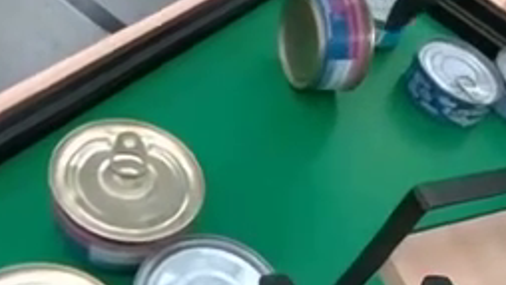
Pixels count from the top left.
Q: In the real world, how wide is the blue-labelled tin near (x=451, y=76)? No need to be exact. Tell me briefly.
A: Close to 3 in.
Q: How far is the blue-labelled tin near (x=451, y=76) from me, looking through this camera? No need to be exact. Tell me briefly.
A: About 23 in.
